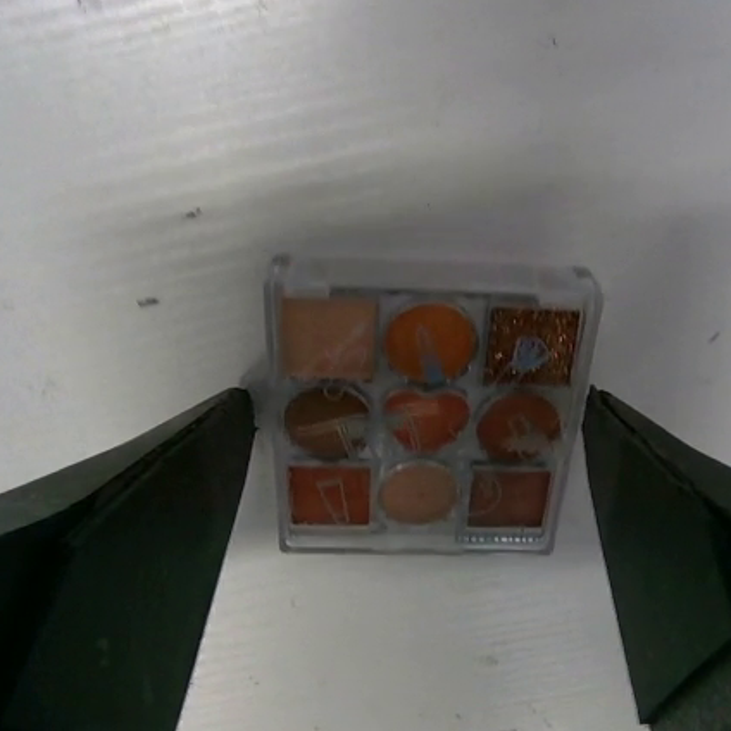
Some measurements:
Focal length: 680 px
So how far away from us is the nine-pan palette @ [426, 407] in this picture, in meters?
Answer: approximately 0.146 m
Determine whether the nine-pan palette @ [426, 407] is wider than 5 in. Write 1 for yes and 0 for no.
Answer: 0
